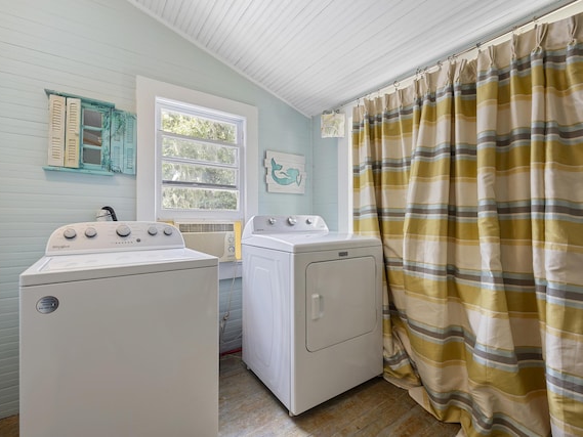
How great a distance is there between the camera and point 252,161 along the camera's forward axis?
7.42 feet

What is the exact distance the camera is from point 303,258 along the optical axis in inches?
56.4

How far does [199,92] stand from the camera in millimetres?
2004

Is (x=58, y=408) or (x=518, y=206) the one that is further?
(x=518, y=206)

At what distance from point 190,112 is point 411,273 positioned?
6.62 feet

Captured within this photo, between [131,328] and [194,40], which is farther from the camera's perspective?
[194,40]

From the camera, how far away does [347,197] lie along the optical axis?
93.5 inches

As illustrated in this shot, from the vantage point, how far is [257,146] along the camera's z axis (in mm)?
2304

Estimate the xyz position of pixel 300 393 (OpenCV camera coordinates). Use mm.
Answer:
(46, 954, 1428)

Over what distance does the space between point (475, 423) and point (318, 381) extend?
80cm

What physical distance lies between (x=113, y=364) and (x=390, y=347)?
1.64 m

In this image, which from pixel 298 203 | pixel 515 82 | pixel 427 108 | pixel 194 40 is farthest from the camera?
pixel 298 203

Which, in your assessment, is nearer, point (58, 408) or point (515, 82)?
point (58, 408)

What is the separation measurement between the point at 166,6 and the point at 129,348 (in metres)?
2.14

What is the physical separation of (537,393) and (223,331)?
192cm

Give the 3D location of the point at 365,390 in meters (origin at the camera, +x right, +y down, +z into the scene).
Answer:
(0.47, 1.12, 1.73)

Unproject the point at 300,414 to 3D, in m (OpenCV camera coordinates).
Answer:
(0.05, 1.12, 1.49)

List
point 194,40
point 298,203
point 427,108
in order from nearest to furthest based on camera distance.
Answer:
point 427,108
point 194,40
point 298,203

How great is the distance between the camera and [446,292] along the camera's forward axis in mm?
1571

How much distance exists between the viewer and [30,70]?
1.45 meters

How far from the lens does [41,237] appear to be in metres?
1.48

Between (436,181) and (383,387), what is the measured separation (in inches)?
54.2

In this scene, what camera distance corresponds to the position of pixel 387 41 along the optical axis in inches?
67.0
